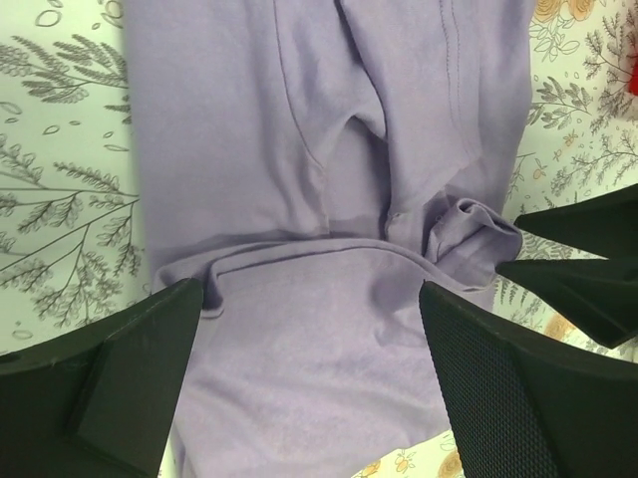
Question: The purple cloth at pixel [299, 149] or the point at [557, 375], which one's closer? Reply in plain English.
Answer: Comparing the point at [557, 375] and the purple cloth at pixel [299, 149], the smaller distance from the camera belongs to the point at [557, 375].

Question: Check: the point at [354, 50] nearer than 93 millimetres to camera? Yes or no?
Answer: no

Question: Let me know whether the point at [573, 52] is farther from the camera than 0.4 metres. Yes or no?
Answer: no

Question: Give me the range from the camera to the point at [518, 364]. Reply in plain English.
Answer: The range from the camera to the point at [518, 364] is 7.8 centimetres.

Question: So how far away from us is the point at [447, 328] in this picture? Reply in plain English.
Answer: In this image, the depth of the point at [447, 328] is roughly 11.8 centimetres.

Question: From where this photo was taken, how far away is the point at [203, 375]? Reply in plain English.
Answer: The point at [203, 375] is at a depth of 20.7 centimetres.

